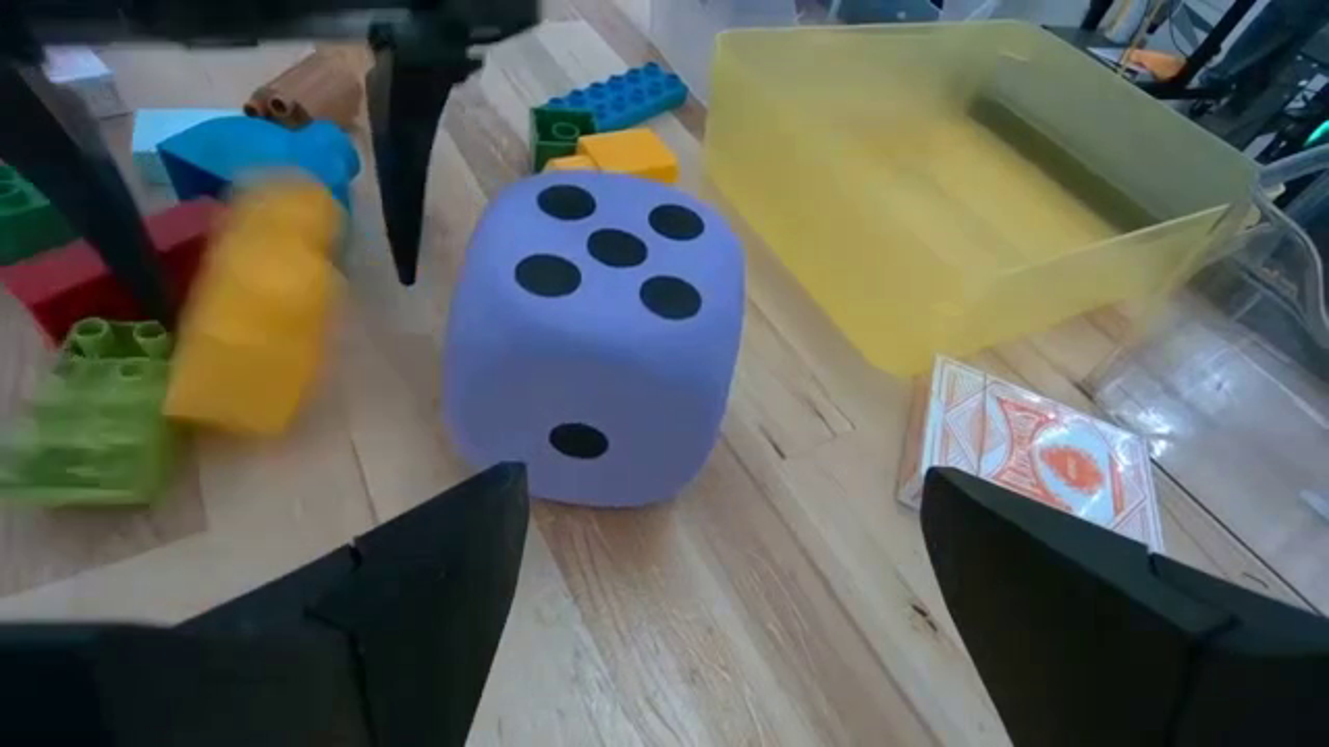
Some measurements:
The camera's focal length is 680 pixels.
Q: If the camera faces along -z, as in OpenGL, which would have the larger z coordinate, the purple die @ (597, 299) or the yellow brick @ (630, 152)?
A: the purple die
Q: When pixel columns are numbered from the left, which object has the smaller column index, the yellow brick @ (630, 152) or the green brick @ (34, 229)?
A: the green brick
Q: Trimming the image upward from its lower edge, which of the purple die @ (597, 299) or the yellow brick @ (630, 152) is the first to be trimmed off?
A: the purple die
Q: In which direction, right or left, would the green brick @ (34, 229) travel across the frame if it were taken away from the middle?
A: left
